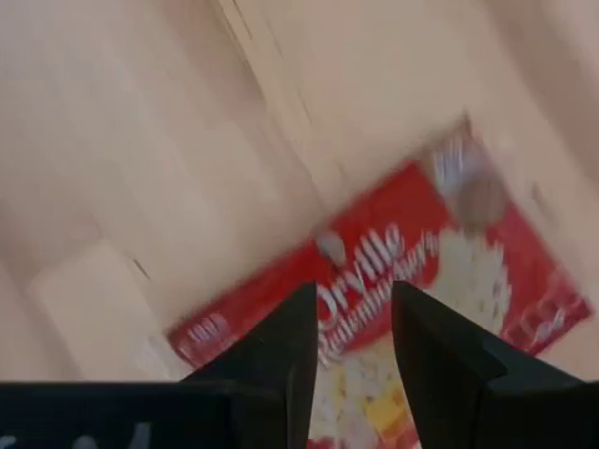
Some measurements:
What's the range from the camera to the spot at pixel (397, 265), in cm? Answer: Approximately 17.5 cm.
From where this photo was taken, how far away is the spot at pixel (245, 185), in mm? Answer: Depth: 191 mm.
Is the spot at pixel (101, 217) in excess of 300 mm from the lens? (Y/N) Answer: N
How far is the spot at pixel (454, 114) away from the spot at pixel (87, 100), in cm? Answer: About 17.2 cm apart.
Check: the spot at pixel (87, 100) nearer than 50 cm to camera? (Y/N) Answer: Y
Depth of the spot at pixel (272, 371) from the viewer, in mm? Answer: 61 mm.
